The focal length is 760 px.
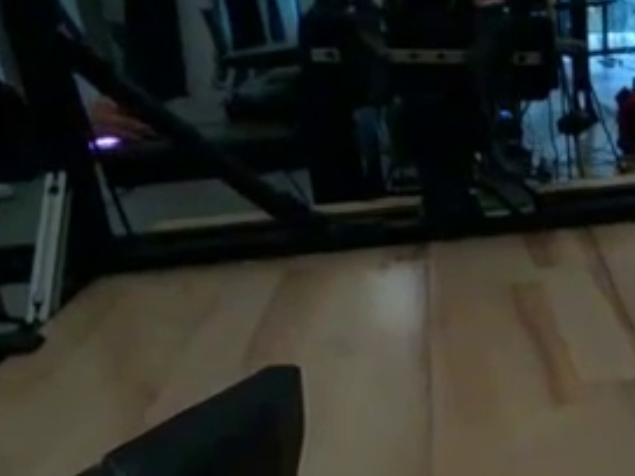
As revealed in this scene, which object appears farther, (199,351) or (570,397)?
(199,351)

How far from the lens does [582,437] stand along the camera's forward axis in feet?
1.291

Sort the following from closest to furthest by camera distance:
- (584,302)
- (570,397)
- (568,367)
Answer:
(570,397)
(568,367)
(584,302)

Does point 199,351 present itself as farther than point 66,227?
No

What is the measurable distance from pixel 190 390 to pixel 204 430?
459 mm

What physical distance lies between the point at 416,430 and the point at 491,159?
1.259ft

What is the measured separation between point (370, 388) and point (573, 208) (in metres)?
0.355

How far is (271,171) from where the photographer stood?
1182 mm

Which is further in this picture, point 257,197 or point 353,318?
point 257,197

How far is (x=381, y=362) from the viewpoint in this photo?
1.716ft

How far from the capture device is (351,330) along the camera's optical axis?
0.584 m

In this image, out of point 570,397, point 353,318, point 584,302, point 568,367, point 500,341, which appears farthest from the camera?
point 353,318

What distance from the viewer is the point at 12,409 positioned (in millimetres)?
553

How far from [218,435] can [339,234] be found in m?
0.690

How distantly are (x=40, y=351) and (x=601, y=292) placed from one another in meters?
0.448

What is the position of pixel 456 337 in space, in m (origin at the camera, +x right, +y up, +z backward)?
(0.101, -0.072, -0.539)

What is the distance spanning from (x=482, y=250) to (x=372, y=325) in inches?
7.00

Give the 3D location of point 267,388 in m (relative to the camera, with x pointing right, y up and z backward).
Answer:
(-0.006, -0.019, -0.099)

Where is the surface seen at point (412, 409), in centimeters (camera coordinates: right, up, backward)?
(5.8, -10.4, -45.4)

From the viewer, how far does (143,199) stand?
110.7cm

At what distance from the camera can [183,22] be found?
431.0cm

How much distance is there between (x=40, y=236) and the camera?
74.5 centimetres

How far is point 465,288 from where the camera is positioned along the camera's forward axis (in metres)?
0.624
